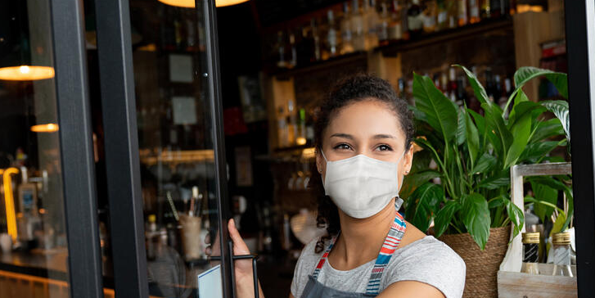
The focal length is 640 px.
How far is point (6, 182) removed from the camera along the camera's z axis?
3.27m

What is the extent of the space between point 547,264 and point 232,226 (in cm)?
77

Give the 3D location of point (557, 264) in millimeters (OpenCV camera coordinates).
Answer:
(612, 272, 1539)

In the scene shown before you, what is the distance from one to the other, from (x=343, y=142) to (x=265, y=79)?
11.6 ft

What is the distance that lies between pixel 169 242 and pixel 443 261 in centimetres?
61

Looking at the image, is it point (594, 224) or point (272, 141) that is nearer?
point (594, 224)

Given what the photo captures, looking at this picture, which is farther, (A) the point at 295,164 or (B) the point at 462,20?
(A) the point at 295,164

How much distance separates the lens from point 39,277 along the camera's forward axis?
1.40 meters

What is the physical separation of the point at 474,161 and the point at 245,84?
345 cm

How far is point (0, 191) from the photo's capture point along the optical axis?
346 centimetres

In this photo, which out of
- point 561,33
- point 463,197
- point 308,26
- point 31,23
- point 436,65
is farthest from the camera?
point 308,26

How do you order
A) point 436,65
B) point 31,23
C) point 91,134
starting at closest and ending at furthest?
1. point 91,134
2. point 31,23
3. point 436,65

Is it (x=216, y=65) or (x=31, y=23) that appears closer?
(x=31, y=23)

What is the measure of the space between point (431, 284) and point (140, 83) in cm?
90

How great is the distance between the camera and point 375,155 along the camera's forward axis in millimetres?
1364

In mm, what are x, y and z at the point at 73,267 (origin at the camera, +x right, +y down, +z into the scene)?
(-274, 144, 772)

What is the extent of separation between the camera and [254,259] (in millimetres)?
1347

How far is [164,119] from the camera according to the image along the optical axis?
1886mm

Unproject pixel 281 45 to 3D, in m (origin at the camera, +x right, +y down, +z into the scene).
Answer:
(-0.12, -0.77, 4.71)

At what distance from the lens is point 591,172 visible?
1305 mm

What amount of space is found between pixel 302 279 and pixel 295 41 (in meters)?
3.25

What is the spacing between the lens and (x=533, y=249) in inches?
64.5

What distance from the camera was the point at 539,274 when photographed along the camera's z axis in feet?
5.01
